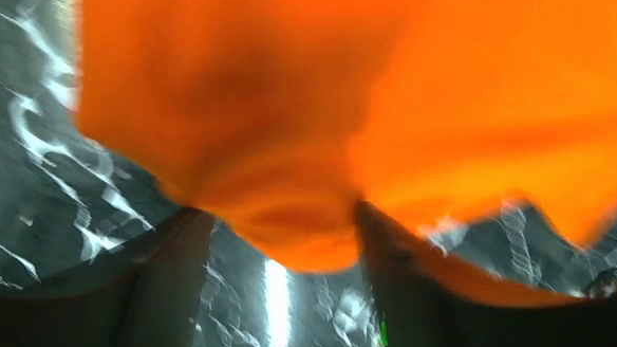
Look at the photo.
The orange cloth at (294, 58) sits 2 inches from the gripper's fingertips.
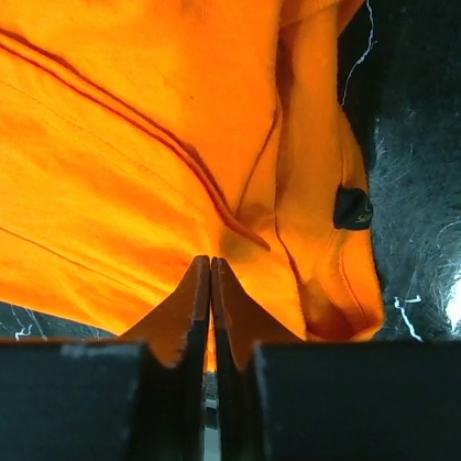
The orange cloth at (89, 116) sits 3 inches from the gripper's fingertips.
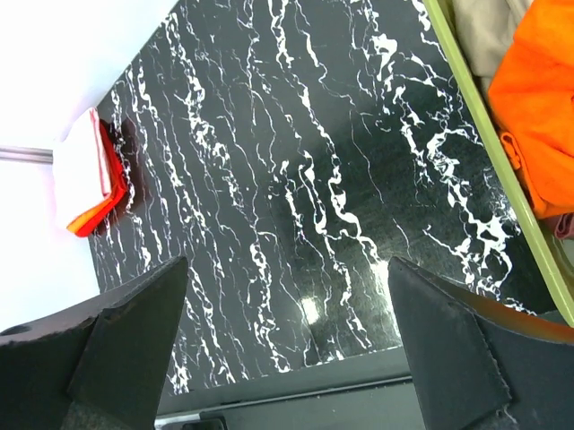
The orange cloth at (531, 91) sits 8 inches from the gripper's fingertips.
